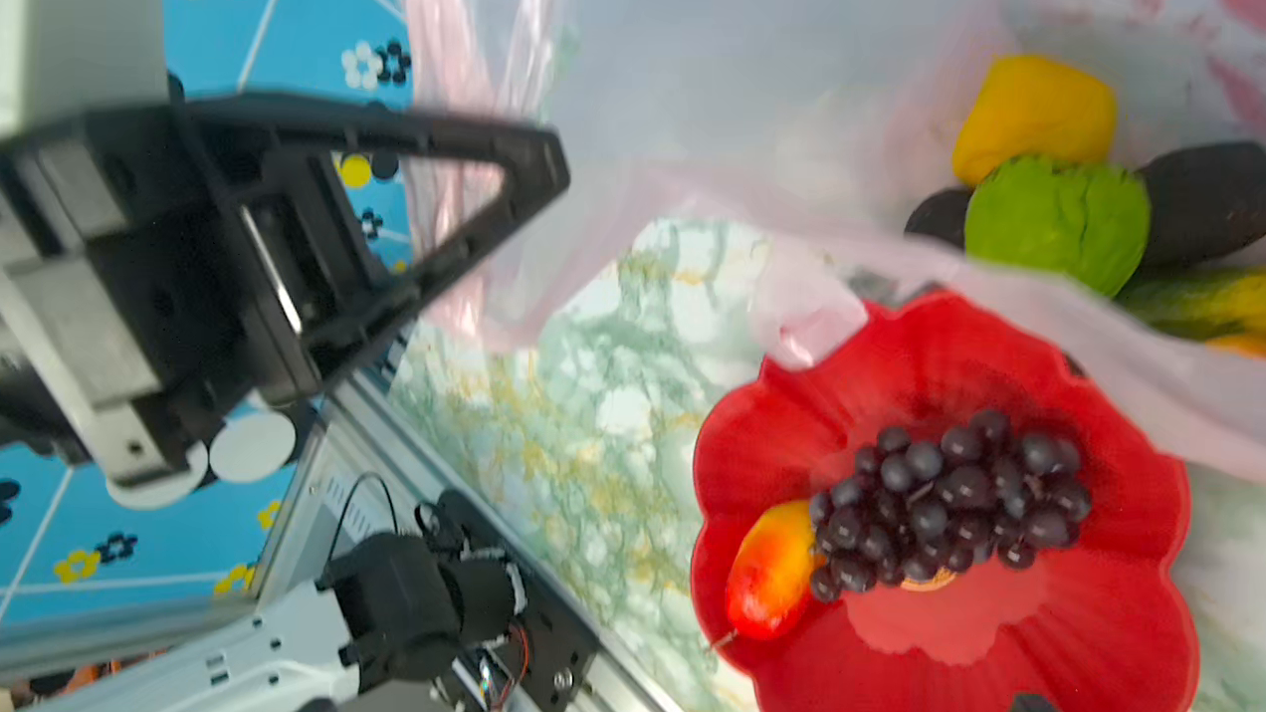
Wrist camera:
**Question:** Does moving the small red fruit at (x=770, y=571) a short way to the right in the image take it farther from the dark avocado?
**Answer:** No

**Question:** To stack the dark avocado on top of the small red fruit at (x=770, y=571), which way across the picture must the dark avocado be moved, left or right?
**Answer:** Left

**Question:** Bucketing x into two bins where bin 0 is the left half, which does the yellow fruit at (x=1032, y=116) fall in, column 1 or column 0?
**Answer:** Column 1

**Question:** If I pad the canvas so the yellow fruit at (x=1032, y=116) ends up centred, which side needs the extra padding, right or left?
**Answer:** Right

